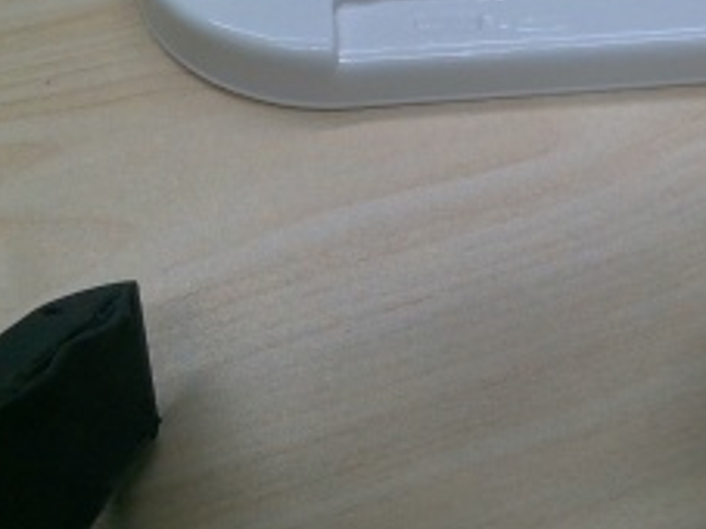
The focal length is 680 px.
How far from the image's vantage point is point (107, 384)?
79 mm

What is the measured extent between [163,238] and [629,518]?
83mm

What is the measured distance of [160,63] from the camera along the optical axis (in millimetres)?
131

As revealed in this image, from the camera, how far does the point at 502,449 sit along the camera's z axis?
9.3cm

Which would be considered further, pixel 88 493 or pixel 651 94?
pixel 651 94

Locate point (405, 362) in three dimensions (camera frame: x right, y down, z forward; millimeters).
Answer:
(8, 15, 100)

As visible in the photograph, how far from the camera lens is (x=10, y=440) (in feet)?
0.213

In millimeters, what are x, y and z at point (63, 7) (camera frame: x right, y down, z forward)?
(-57, -51, 140)

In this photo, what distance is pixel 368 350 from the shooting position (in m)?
0.102

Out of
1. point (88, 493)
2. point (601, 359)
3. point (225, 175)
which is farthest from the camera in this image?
point (225, 175)

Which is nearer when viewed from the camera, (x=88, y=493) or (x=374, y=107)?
(x=88, y=493)

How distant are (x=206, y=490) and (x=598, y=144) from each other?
8.4 cm

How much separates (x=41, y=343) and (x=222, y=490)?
35 millimetres

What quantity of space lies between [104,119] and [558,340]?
0.089 metres

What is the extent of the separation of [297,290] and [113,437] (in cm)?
3.7

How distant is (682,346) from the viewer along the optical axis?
0.098 meters

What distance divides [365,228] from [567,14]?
0.052 m

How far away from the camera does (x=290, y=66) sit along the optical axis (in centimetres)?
11.6

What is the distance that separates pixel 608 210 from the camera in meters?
0.109

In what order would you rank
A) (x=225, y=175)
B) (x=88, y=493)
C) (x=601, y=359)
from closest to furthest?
(x=88, y=493) → (x=601, y=359) → (x=225, y=175)

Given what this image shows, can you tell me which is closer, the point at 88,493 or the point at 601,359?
the point at 88,493

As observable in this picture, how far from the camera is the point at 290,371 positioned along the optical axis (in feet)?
0.333

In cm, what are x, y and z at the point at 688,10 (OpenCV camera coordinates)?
(5.9, -4.5, 11.3)
